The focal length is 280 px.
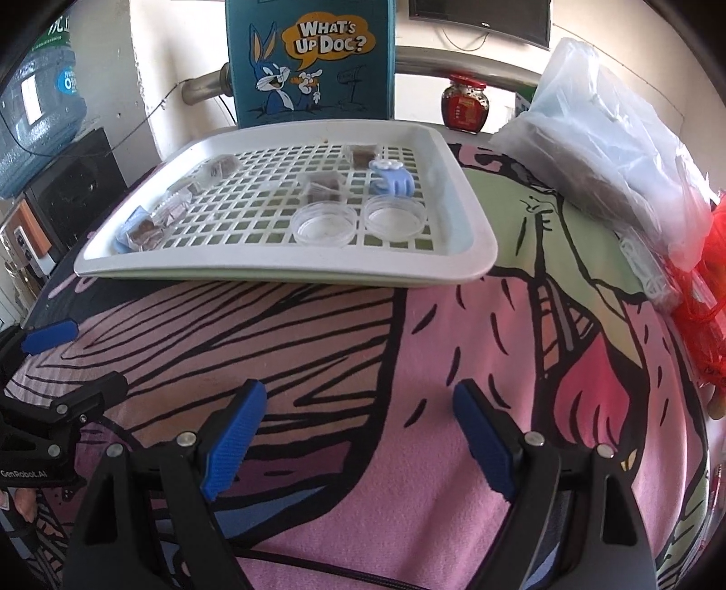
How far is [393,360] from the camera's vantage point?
13.1 cm

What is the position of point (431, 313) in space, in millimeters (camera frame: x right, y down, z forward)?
(39, 4, 147)

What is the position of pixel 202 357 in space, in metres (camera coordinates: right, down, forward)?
(-0.085, 0.028, 0.131)

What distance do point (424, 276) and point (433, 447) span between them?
74 mm

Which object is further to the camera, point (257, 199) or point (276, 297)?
point (257, 199)

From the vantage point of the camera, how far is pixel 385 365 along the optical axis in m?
0.129

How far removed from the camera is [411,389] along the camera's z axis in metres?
0.121

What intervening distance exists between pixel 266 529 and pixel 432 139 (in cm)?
31.9

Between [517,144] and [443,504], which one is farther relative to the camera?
[517,144]

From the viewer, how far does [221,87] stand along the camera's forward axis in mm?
363

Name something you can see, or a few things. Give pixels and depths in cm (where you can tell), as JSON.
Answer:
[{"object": "water jug", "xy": [36, 109]}, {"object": "white slotted tray", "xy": [472, 254], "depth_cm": 12.5}, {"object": "teal cartoon tote bag", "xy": [313, 59]}, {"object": "clear plastic bag", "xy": [604, 136]}, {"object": "red-lidded jar", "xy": [468, 105], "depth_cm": 33.6}]

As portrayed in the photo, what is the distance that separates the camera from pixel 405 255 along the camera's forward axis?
123 millimetres

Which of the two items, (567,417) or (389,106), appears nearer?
(567,417)

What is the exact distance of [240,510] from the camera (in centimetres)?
8.6

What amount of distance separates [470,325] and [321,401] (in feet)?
0.282

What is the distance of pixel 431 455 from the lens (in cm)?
10.2

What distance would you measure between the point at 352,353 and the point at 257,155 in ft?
0.884

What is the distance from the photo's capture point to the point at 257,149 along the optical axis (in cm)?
28.6
